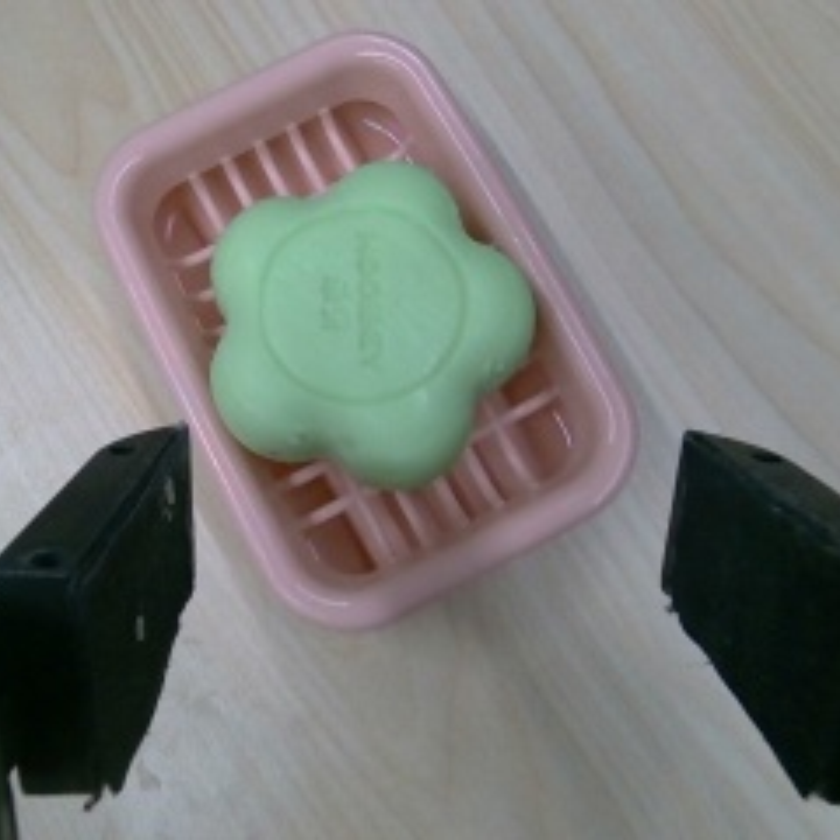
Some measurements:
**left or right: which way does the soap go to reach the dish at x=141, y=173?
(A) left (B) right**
A

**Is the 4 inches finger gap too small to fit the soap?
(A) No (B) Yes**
A

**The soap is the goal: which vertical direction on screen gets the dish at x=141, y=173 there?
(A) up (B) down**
B

